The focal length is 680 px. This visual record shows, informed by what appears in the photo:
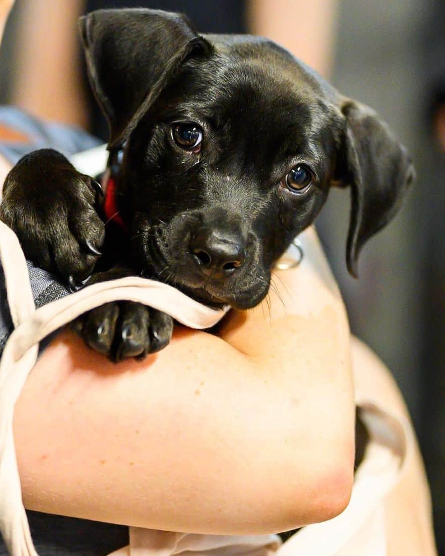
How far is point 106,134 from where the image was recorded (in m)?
2.78

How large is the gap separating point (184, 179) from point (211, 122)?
0.39 feet

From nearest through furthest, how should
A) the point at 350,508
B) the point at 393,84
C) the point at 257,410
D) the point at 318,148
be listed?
the point at 257,410 < the point at 350,508 < the point at 318,148 < the point at 393,84

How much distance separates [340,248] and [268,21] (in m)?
1.12

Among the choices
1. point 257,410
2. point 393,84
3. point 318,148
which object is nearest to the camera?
point 257,410

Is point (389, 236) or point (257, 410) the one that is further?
point (389, 236)

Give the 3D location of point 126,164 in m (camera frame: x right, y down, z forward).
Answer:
(-0.19, -0.22, 1.33)

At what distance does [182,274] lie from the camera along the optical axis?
3.72 ft

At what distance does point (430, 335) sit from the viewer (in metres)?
3.46

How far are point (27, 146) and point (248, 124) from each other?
2.14ft

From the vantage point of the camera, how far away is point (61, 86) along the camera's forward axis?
2.89 metres

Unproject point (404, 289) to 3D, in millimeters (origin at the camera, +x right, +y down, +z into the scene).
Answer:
(927, 60, 3433)

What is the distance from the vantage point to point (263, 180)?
132 centimetres

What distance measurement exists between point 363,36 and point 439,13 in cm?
39

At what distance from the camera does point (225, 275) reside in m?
1.14

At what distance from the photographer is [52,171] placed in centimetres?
111

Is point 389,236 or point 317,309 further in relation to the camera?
point 389,236

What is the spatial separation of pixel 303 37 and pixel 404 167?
155cm

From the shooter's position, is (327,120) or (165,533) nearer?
(165,533)

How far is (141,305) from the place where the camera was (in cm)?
92

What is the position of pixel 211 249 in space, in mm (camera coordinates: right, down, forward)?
(-18, -47, 1122)

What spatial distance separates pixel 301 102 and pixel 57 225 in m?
0.58

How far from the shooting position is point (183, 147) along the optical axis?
1274 millimetres
